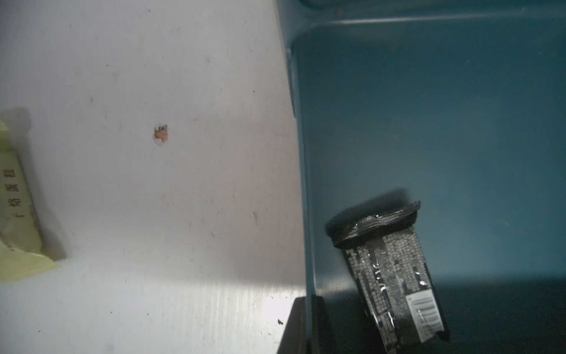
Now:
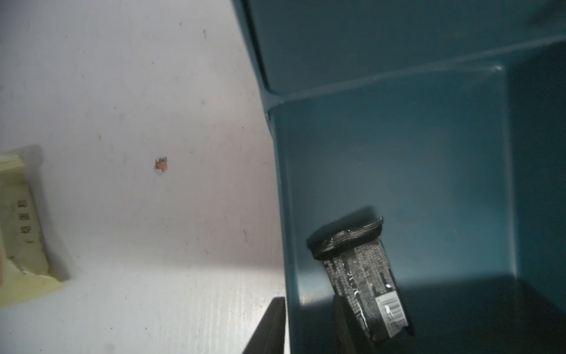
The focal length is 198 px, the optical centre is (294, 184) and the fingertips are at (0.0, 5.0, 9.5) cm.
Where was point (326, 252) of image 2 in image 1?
[348, 239]
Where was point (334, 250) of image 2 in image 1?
[358, 238]
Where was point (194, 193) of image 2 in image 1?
[198, 167]
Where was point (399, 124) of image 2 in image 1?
[447, 87]
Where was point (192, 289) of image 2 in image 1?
[197, 275]
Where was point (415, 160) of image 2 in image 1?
[463, 134]
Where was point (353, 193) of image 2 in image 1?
[384, 172]
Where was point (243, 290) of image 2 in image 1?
[253, 279]
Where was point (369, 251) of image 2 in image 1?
[401, 241]
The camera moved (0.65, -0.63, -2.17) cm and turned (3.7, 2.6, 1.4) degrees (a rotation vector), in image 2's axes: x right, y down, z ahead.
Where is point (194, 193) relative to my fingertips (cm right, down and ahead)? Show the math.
Match in image 1: (198, 167)
Lens distortion: small, but non-square pixels can throw off triangulation
Depth by eye: about 14.6 cm
Right of the camera = (x - centre x) * depth / focal length = (194 - 294) * 14.6 / 198 = -7.4 cm
Down from the camera = (y - centre y) * depth / focal length = (193 - 184) * 14.6 / 198 = 0.7 cm
From the fingertips = (right, down, depth) - fingertips = (-7.4, 0.7, 14.6) - (0.0, 5.0, 9.5) = (-7.4, -4.3, 5.1) cm
Between the fingers? no
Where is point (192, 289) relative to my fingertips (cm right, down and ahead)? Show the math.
Match in image 1: (197, 275)
Lens distortion: small
Without the rotation = (197, 275) rotated by (-3.7, -2.6, -1.4) degrees = (185, 296)
Shift in x = 185 - 192 = -7 px, too small to triangulate
Depth by eye: about 14.3 cm
Right of the camera: about -7.4 cm
Down from the camera: about 7.1 cm
From the fingertips = (right, down, depth) - fingertips = (-7.4, 7.1, 14.3) - (0.0, 5.0, 9.5) = (-7.4, 2.1, 4.8) cm
Between the fingers? no
